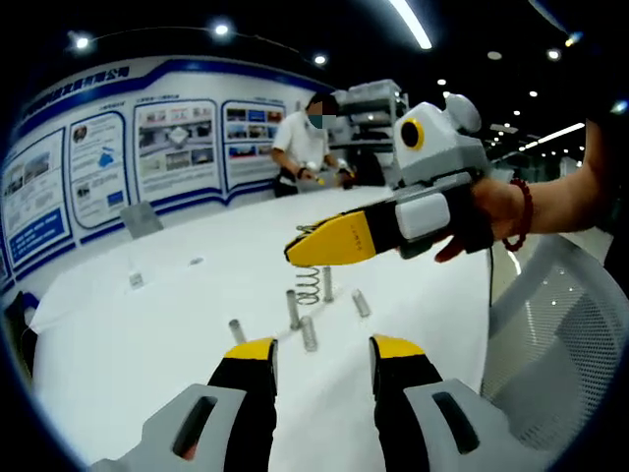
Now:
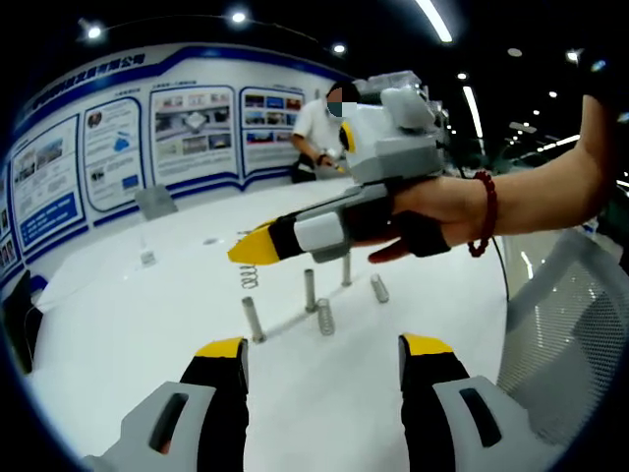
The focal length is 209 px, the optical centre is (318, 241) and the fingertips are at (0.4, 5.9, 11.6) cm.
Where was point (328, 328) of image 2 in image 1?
[313, 344]
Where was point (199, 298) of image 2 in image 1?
[190, 320]
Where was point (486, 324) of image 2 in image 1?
[470, 333]
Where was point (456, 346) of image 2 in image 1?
[427, 349]
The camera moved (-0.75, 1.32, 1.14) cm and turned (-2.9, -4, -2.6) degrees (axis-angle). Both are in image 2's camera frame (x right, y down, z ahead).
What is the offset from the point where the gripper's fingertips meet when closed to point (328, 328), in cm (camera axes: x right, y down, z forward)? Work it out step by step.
Match in image 1: (313, 344)
Lens distortion: small
Without the rotation = (313, 344) rotated by (2.9, 4, 2.6) degrees = (323, 331)
Disparity in x = 323 - 328 = -5 px, too small to triangulate
Depth: about 22.4 cm
Right of the camera: about 1.1 cm
Down from the camera: about 10.0 cm
Offset = (right, down, depth) - fingertips = (1.1, 10.0, 22.4) - (0.4, 5.9, 11.6) = (0.7, 4.1, 10.8) cm
Is that point where the fingertips would close? no
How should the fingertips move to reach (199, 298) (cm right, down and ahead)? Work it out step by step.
Match in image 1: (190, 320)
Lens distortion: too large to triangulate
Depth: about 27.6 cm
Right of the camera: about -18.5 cm
Down from the camera: about 8.9 cm
Offset = (right, down, depth) - fingertips = (-18.5, 8.9, 27.6) - (0.4, 5.9, 11.6) = (-18.9, 3.0, 16.0) cm
Is that point where the fingertips would close? no
